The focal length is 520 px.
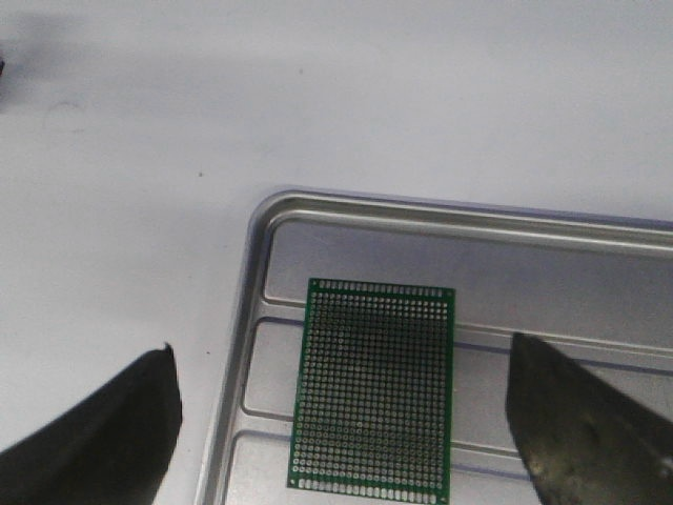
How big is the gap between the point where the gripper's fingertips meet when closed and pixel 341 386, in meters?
0.091

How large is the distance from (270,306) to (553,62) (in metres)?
0.171

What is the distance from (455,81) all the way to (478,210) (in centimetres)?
6.8

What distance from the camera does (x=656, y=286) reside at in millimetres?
206

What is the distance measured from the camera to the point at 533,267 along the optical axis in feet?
0.698

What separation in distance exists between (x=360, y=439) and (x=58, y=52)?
9.36 inches

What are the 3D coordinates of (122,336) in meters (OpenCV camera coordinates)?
(-0.089, 0.041, 0.221)

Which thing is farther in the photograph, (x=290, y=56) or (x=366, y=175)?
(x=290, y=56)

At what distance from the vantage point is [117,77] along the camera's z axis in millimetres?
259

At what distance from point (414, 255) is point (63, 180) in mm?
167

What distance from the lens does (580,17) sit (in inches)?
9.75

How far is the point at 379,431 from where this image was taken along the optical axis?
0.198 m

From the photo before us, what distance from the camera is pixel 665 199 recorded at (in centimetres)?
21.9

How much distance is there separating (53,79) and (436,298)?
0.709 feet

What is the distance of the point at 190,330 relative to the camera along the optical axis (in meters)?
0.219

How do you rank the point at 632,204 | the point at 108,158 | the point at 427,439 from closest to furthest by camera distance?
the point at 427,439 < the point at 632,204 < the point at 108,158

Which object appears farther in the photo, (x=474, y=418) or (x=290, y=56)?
(x=290, y=56)

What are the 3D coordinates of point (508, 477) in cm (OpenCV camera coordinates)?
(6.4, 8.6, 19.1)

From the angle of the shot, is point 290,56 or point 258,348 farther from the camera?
point 290,56

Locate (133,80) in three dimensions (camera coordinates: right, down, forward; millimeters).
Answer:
(-99, -79, 258)

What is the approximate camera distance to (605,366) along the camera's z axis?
200mm

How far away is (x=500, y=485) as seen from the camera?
190mm

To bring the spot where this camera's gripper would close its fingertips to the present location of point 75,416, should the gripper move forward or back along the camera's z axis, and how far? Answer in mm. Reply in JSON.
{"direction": "back", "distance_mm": 31}

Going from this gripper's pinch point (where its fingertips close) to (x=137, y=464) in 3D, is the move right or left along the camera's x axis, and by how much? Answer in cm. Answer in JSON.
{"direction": "left", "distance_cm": 3.8}

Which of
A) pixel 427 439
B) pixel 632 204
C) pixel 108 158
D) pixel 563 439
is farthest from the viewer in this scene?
pixel 108 158

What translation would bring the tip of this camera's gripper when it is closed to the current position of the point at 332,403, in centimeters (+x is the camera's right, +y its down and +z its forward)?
(-0.3, 3.2, 8.6)
